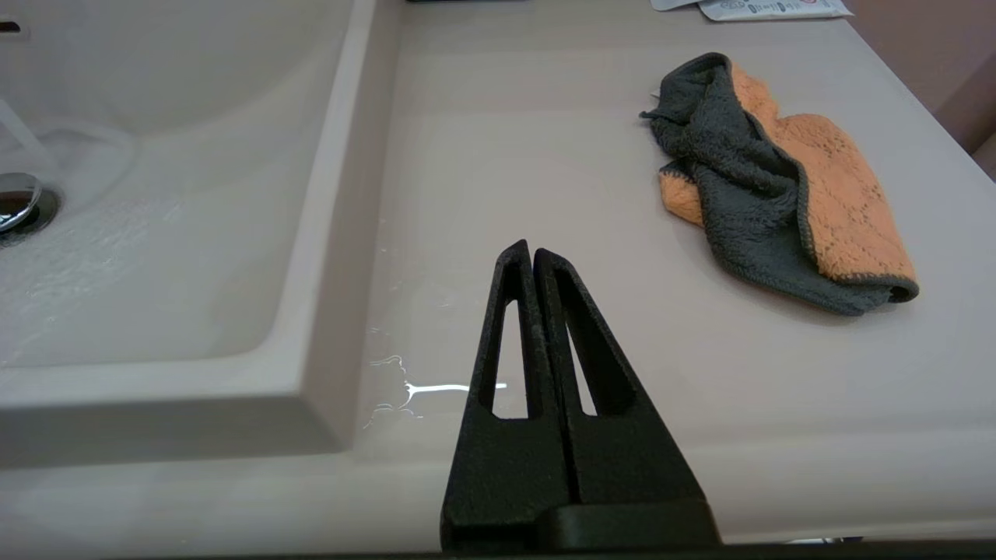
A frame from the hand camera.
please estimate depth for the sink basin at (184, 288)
approximately 0.303 m

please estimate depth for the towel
approximately 0.271 m

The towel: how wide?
approximately 0.175 m

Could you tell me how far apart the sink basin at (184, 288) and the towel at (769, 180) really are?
approximately 0.346 m

